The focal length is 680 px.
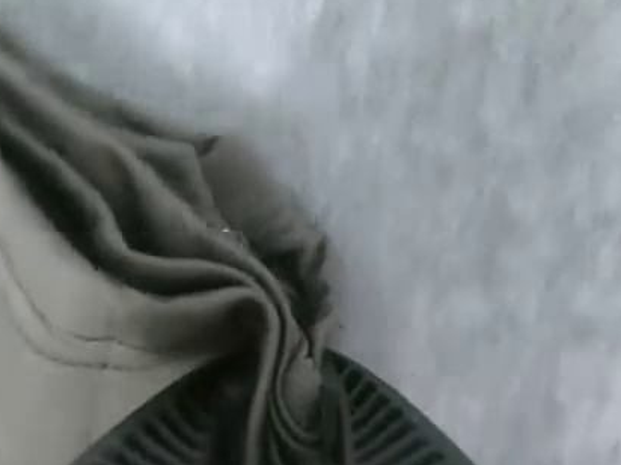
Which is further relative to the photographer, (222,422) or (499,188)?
(499,188)

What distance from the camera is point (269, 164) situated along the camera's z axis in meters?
0.141

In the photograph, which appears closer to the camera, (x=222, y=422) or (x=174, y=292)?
(x=222, y=422)

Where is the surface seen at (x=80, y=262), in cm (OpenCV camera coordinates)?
(-4.4, 0.6, 13.2)

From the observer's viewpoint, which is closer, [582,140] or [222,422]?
[222,422]

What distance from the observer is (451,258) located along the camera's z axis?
0.144 m

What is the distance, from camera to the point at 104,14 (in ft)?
0.461

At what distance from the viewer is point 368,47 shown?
141mm

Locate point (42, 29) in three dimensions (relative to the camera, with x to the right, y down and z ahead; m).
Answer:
(-0.054, -0.041, 0.140)

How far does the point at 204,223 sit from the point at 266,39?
4.0cm

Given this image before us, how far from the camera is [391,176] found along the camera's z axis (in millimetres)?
143

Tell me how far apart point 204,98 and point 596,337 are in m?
0.097

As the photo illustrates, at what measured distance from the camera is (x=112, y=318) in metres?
0.133

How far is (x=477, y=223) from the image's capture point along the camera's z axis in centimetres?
14.3

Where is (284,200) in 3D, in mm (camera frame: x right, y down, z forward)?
(-5, -6, 139)

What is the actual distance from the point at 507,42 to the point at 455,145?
23 millimetres

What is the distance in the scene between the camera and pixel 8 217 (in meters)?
0.132

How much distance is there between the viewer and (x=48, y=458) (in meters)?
0.133

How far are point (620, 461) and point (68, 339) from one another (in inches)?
4.68

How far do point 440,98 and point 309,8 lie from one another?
0.033 metres

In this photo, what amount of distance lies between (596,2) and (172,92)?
0.291 ft
